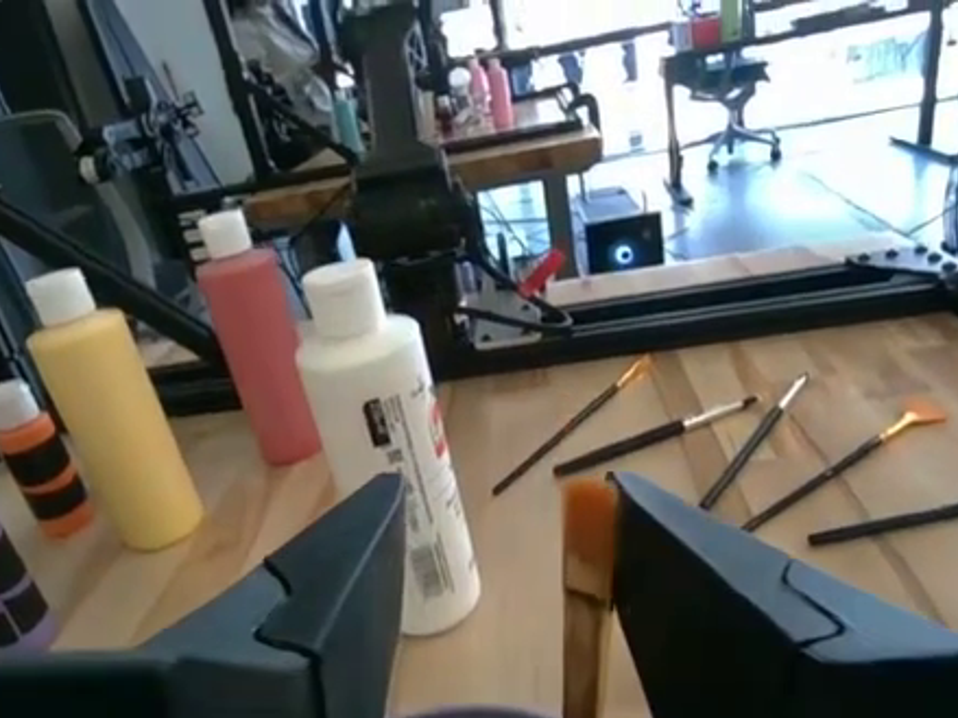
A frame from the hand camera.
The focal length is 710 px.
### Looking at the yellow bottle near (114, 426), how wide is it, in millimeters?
48

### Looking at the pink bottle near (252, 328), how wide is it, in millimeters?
48

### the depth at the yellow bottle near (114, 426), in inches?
14.9

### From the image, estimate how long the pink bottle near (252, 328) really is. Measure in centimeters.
16.6

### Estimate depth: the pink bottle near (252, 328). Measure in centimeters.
43.4

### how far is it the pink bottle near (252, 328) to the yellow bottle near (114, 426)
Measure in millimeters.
99

